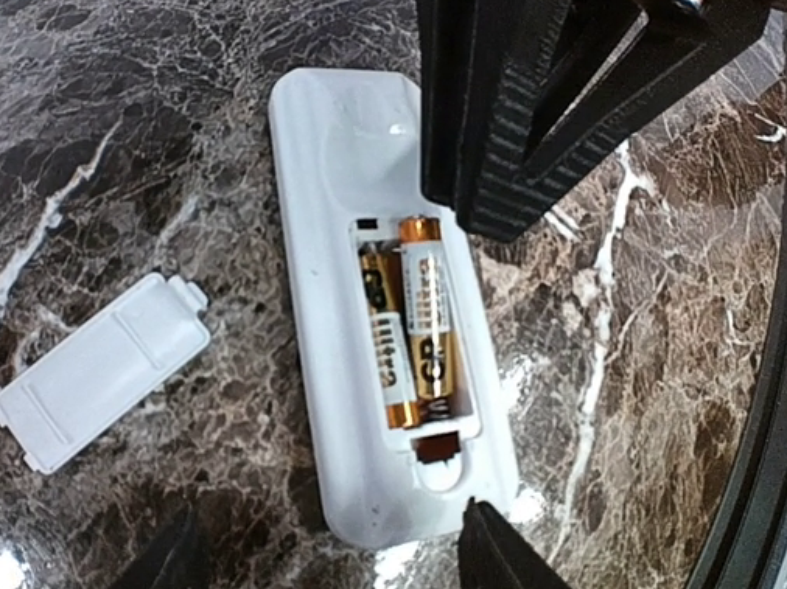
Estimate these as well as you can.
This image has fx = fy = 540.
fingertip plane to the small cover near (146, 333) ... 0.05 metres
fingertip plane to the battery near (383, 286) ... 0.05 metres
the small cover near (146, 333) lateral offset ... 0.05 metres left
the battery near (383, 286) L/R ... right
the battery near (383, 286) vertical misalignment, end effector frame ... 0.03 metres up
